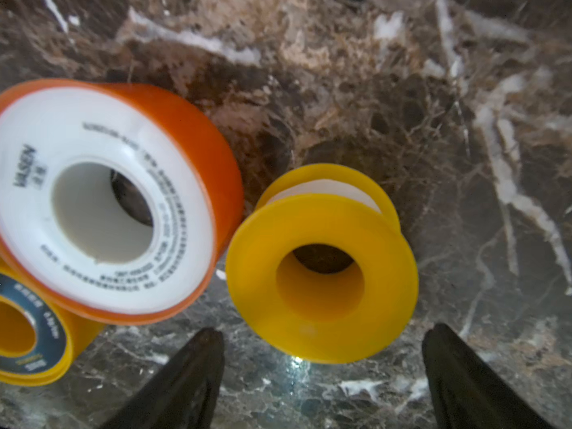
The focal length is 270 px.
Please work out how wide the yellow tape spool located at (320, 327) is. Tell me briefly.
57 mm
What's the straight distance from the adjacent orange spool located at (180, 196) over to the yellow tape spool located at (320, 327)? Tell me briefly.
57 mm
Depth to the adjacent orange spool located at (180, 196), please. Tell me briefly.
Approximately 77 mm.
